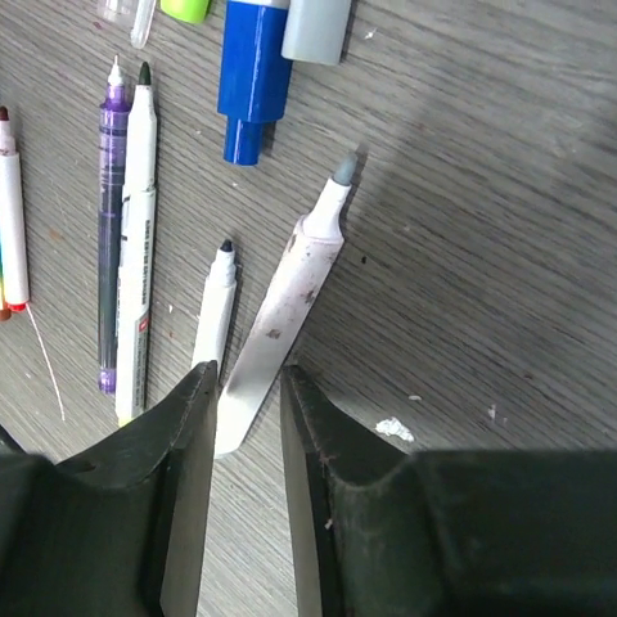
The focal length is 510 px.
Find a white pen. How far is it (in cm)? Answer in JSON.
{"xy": [315, 244], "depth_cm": 12.0}
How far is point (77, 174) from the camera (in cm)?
17.8
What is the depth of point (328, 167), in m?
0.121
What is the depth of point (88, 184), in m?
0.177
